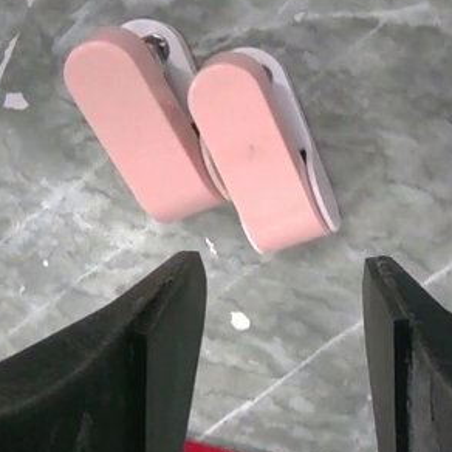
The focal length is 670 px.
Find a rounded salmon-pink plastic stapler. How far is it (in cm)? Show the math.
Position in the image: (248, 113)
Opposite edges: (222, 52), (300, 241)
Apparent size = sqrt((300 - 222)^2 + (241 - 52)^2) = 204 px
Real size: about 6.1 cm
Depth = focal length * real size / apparent size = 670 * 6.1 / 204 = 20.0 cm
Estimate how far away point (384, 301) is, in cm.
10.9
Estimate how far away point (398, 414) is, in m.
0.089
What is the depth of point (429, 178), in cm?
22.8
